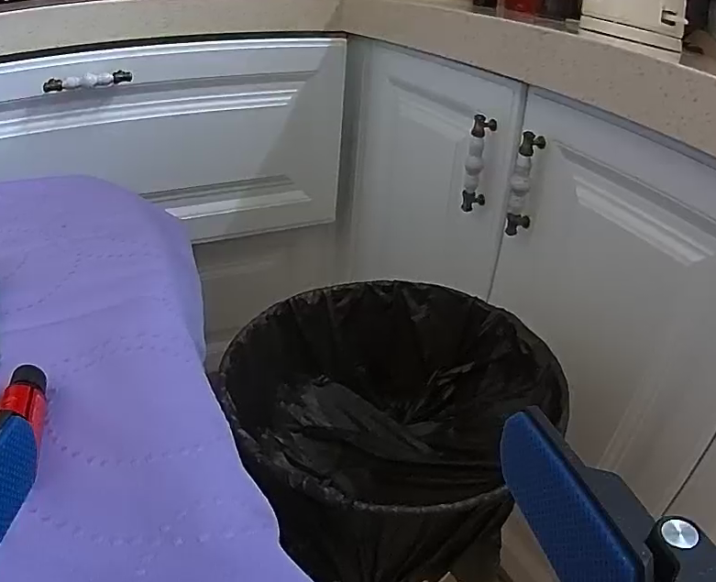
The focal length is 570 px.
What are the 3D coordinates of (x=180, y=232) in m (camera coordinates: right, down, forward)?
(-0.182, -0.060, 0.558)

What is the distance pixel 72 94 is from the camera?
641 mm

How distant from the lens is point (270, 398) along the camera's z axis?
0.465m

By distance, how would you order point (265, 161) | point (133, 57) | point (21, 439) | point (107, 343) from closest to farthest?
point (21, 439)
point (107, 343)
point (133, 57)
point (265, 161)

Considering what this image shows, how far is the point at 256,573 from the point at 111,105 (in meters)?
0.666

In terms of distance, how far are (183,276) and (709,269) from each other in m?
0.437

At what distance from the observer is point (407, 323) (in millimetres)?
544

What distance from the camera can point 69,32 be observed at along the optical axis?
0.620 m

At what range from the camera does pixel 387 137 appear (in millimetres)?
822

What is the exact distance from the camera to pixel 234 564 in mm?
195

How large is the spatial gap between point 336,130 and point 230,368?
0.544 m

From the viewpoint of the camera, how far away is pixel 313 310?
514 millimetres

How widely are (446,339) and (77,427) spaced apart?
36.5cm

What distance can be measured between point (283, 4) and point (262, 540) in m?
0.752

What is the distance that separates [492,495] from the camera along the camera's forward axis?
324 mm

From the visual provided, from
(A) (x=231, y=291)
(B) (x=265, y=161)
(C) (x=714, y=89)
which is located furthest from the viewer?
(A) (x=231, y=291)

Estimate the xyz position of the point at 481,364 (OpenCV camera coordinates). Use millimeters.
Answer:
(115, 68, 513)

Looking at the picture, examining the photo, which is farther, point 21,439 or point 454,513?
point 454,513

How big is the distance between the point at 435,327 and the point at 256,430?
7.80 inches

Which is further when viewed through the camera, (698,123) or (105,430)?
(698,123)

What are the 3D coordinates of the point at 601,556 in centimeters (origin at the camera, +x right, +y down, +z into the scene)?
(3.9, 4.1, 7.6)

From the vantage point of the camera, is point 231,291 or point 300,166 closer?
point 300,166

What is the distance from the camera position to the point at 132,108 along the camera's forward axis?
69.4 cm
